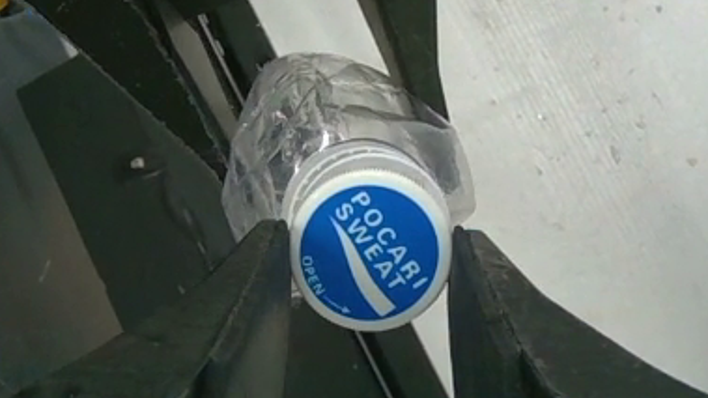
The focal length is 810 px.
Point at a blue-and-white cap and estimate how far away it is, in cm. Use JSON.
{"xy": [365, 202], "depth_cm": 13.9}
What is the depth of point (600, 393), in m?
0.073
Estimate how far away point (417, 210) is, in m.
0.141
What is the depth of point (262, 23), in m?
0.534
